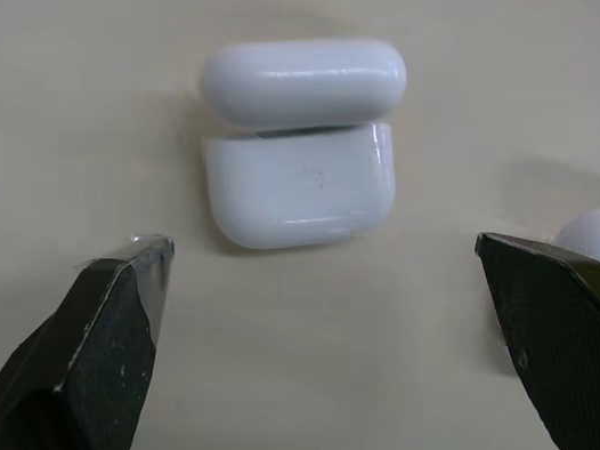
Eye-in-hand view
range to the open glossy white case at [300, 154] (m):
0.116
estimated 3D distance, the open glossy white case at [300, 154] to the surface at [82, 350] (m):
0.073
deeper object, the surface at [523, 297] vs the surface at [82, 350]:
surface at [523, 297]
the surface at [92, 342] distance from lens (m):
0.061
